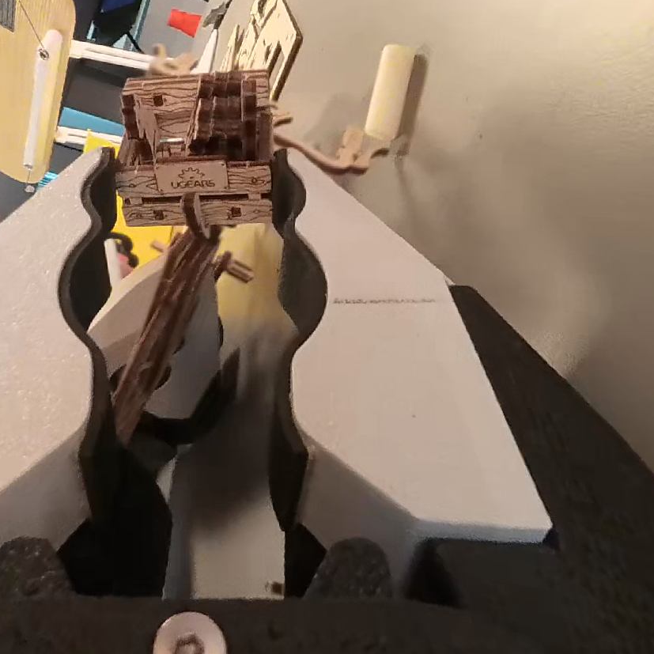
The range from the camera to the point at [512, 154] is 5.5 in.
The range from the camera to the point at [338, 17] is 10.5 in.
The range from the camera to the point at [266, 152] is 5.4 in.
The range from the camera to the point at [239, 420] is 10.5 in.
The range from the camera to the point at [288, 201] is 4.8 in.
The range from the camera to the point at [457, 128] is 6.3 in.
